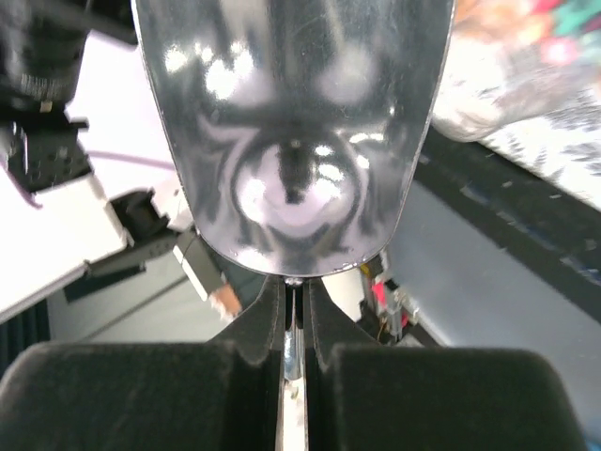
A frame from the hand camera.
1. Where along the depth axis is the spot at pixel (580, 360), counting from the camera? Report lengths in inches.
17.1
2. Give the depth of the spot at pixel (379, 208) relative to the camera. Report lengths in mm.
105
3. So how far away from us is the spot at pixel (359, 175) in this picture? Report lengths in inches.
3.8
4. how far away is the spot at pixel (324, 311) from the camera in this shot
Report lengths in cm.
9.7
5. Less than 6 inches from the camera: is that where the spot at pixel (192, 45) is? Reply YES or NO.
YES
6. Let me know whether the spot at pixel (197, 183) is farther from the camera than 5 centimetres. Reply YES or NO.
YES
